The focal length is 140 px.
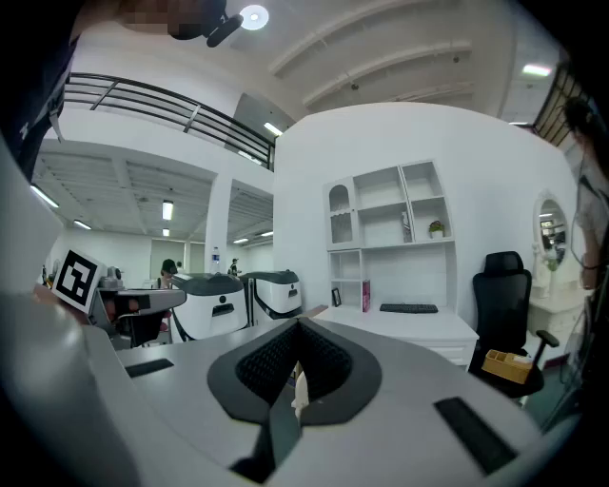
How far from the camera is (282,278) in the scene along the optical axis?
1377 mm

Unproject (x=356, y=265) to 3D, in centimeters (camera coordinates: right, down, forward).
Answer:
(49.9, 21.0, 132.8)

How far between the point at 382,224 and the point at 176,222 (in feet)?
16.285

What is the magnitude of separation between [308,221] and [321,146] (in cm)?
103.7

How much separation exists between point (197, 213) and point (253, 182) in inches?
84.98

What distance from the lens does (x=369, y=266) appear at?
49.69 inches

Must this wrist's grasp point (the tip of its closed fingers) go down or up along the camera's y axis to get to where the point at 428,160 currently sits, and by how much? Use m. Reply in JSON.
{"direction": "up", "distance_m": 0.694}

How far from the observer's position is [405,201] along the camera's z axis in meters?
0.908

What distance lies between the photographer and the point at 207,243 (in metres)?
1.498

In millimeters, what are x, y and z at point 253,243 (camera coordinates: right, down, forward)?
(-1782, 1, 4951)

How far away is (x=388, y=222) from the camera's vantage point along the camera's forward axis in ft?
3.851

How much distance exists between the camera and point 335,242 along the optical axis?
1.185 metres

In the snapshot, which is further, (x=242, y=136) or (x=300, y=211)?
(x=242, y=136)

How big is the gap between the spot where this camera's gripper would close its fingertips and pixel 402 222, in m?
1.203

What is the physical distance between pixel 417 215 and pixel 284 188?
68.29 inches

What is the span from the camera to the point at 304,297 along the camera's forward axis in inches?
65.65

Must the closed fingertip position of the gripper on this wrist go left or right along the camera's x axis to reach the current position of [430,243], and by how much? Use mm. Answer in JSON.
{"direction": "right", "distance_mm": 921}

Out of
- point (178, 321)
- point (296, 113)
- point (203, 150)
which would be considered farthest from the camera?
point (296, 113)

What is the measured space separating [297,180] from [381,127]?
1.237 meters

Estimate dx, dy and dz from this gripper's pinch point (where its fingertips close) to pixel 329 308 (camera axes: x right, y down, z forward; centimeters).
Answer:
(21.9, 48.2, 102.0)

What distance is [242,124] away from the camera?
1.866m

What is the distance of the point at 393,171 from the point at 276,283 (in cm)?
143.6

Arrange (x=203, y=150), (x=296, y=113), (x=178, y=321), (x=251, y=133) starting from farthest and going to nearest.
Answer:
(x=296, y=113)
(x=251, y=133)
(x=203, y=150)
(x=178, y=321)

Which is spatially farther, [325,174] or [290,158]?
[290,158]

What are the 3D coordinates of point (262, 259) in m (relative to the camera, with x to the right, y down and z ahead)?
(-1.406, 0.513, 4.734)

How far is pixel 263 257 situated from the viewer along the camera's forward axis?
4.729m

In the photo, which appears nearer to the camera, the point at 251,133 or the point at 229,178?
the point at 229,178
